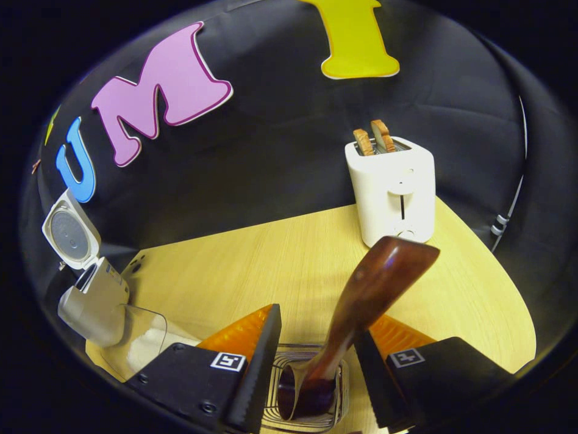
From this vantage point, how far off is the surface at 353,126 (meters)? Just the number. 0.322
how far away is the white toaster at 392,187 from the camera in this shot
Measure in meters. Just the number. 0.203
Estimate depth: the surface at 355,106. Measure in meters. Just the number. 0.290
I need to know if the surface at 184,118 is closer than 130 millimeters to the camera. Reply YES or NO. NO.
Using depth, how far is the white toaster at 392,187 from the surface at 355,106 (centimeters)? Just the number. 21.2
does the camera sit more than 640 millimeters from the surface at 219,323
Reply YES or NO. NO.
